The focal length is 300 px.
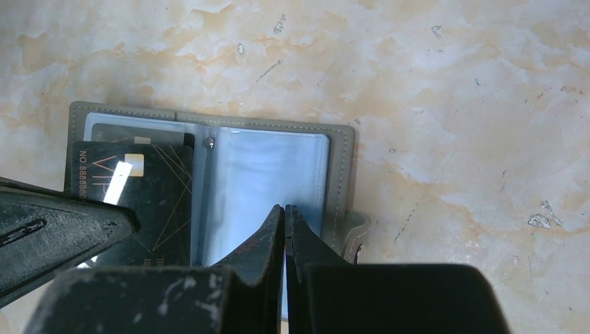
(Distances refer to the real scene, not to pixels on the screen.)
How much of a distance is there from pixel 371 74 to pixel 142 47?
143 mm

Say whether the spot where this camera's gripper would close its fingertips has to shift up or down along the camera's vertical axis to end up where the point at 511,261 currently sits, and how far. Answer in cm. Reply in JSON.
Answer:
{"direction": "down", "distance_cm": 2.0}

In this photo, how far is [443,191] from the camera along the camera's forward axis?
0.455 feet

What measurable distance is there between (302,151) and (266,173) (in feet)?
0.074

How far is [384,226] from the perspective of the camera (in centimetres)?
14.6

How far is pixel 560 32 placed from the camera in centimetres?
12.6

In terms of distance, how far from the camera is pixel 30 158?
21.7 cm

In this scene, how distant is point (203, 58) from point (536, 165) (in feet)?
0.580

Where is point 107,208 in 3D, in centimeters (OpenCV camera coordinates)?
(-8.9, 1.9, 14.1)

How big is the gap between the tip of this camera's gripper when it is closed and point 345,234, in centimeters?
3.2

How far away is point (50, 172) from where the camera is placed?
211 mm

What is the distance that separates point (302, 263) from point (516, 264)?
10.9 centimetres

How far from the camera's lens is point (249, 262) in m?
0.080

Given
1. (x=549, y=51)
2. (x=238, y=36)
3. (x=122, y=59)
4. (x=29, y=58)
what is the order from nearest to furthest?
1. (x=549, y=51)
2. (x=238, y=36)
3. (x=122, y=59)
4. (x=29, y=58)

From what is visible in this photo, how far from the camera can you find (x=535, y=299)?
12.8 centimetres

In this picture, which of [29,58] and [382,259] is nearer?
[382,259]

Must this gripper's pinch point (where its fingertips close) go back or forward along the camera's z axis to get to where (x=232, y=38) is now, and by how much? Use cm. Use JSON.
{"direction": "forward", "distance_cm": 2.2}

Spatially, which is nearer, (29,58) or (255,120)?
(255,120)

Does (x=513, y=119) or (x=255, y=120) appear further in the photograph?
(x=255, y=120)

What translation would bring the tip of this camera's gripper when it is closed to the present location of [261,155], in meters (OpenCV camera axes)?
(-0.014, -0.028, 0.009)

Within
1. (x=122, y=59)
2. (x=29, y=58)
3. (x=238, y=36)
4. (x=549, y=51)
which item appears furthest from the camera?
(x=29, y=58)

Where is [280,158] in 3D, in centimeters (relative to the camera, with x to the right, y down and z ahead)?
(-0.8, -0.5, 15.5)

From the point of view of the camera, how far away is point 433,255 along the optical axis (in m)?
0.140

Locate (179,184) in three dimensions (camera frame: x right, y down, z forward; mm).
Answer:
(-60, 8, 155)

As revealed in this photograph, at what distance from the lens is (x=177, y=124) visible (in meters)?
0.162

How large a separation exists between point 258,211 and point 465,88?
116 millimetres

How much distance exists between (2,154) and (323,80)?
249 millimetres
